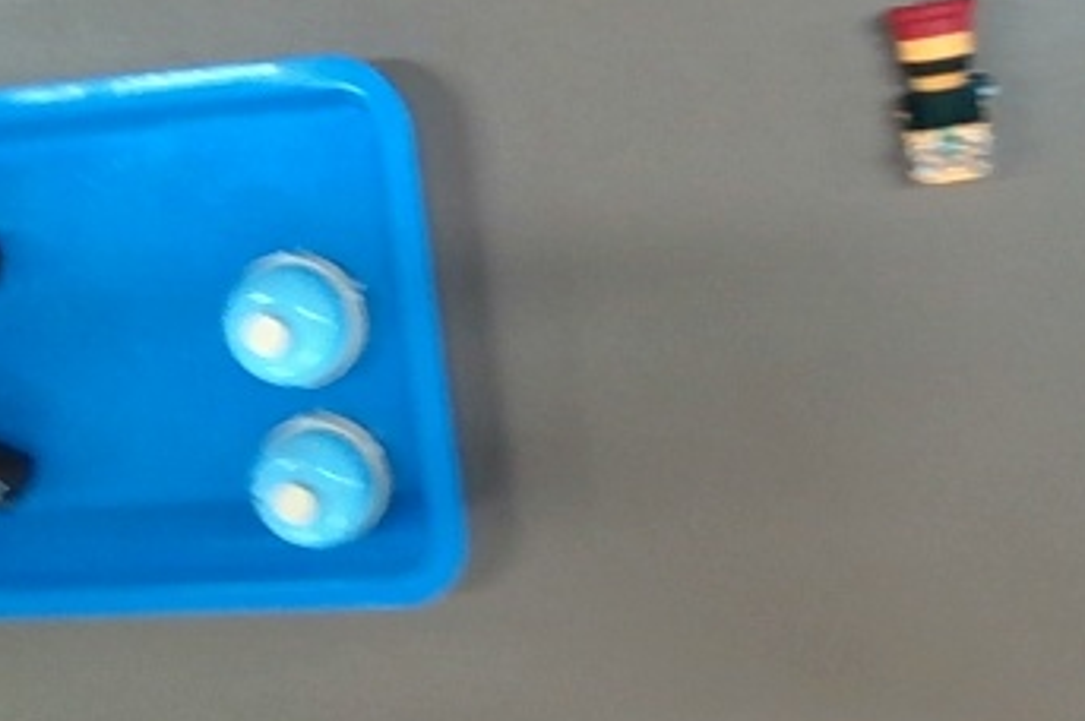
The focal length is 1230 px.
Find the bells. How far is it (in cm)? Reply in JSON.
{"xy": [286, 317], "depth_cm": 55.9}
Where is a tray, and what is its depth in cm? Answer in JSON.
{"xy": [102, 358], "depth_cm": 61.9}
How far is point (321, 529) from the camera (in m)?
0.581
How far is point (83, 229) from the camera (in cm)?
60.5
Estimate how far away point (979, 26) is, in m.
0.532
